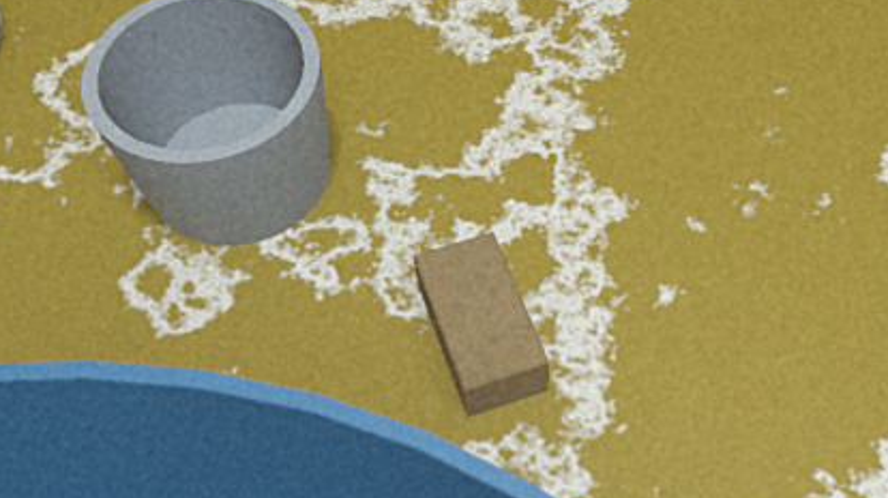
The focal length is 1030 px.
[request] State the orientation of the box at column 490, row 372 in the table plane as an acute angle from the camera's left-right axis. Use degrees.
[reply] about 72 degrees
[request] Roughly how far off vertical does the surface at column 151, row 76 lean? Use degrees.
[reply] about 5 degrees
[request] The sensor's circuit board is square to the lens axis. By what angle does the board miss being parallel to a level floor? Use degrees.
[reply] about 34 degrees
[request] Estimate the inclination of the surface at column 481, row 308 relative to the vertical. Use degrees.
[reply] about 90 degrees
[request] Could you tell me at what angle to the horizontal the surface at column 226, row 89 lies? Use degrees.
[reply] about 83 degrees
